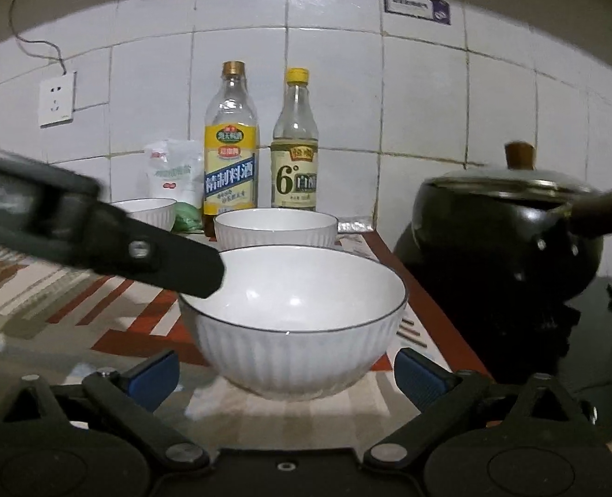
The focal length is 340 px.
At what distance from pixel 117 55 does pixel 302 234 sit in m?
0.499

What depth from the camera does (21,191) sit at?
0.196 feet

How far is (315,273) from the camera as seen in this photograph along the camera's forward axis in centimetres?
21.1

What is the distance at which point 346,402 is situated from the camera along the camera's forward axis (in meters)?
0.167

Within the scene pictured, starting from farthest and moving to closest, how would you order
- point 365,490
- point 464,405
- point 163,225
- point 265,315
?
point 163,225
point 265,315
point 464,405
point 365,490

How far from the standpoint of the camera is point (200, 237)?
49.1 centimetres

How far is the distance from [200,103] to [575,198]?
52.3cm

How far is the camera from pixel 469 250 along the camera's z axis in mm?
330

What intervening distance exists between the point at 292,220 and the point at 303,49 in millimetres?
302

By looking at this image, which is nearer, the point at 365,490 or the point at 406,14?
the point at 365,490

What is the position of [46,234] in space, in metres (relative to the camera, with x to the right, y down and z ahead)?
(-0.062, -0.005, 0.066)

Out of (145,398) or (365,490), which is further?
(145,398)

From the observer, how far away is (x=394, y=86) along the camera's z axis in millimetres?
502

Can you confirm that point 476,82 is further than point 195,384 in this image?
Yes

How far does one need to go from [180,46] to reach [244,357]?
1.792 feet

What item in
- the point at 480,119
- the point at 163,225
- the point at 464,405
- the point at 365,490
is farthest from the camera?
the point at 480,119

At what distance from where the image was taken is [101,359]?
0.600 feet

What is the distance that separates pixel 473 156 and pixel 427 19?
250 millimetres

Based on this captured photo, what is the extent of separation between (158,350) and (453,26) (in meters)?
0.632

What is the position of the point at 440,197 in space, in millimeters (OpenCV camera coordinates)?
(149, -58, 364)

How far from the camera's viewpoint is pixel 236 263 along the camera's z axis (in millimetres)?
206

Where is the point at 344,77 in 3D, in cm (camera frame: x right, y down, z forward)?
(6.3, -27.0, 49.9)

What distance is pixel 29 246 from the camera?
64 mm
